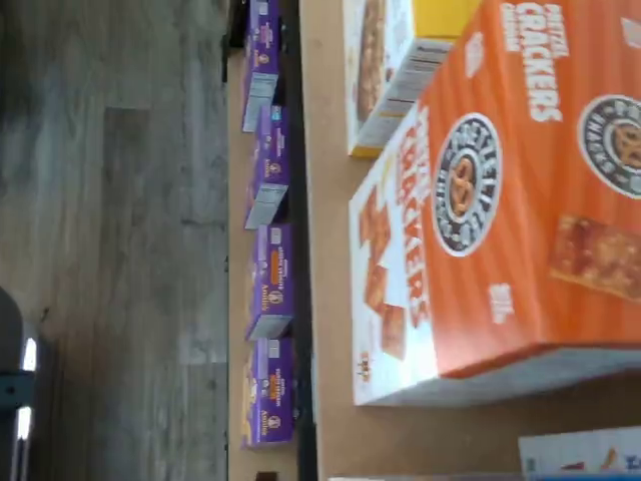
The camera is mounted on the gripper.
**Question:** Is the gap between the camera and the point at (210, 352) smaller than 900 mm?
1) Yes 2) No
**Answer:** 2) No

**Question:** What distance is the point at (386, 269) from the camera at?
1) 325 mm 2) 663 mm 3) 2749 mm 4) 1350 mm
**Answer:** 1) 325 mm

**Question:** Range to the point at (219, 429)?
1) 650 mm 2) 2587 mm 3) 1633 mm 4) 1030 mm
**Answer:** 4) 1030 mm

